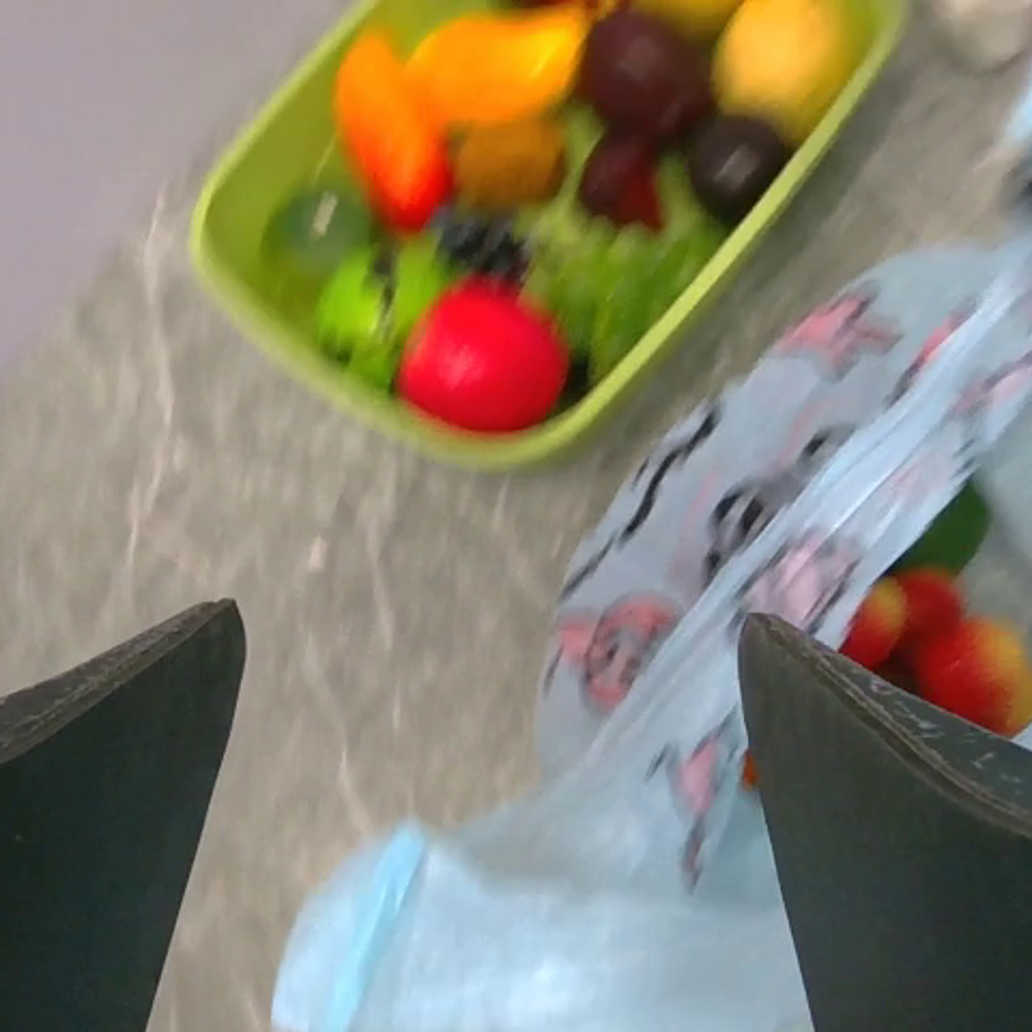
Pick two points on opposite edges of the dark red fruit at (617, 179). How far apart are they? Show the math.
True size ≈ 4.1 cm
Opposite edges: (580, 175), (655, 185)
Size in the image = √((655 - 580)² + (185 - 175)²) = 76 px
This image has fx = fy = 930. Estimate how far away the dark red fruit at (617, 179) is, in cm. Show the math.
Depth = focal length · true size / size in the image = 930 · 4.1 / 76 = 50.2 cm
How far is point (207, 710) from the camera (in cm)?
13.7
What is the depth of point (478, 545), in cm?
50.2
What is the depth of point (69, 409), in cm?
59.3
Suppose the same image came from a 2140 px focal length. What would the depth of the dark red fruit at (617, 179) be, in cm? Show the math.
Depth = focal length · true size / size in the image = 2140 · 4.1 / 76 = 115.4 cm
